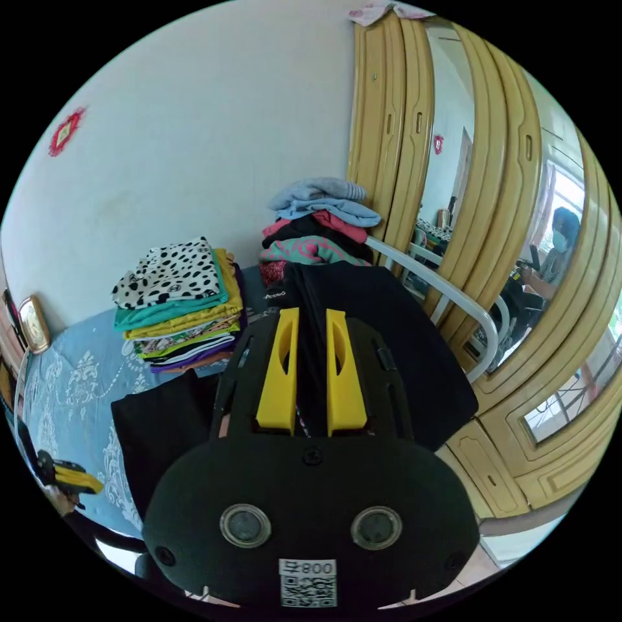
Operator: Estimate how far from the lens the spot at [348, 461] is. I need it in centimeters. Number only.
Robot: 4.3
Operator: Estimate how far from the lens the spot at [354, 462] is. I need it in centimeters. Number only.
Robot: 4.3
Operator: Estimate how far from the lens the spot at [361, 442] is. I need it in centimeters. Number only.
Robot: 4.8
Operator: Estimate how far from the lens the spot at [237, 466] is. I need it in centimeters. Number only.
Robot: 4.0
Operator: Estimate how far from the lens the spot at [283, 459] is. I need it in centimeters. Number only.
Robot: 4.4
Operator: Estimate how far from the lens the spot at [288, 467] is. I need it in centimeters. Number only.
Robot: 4.2
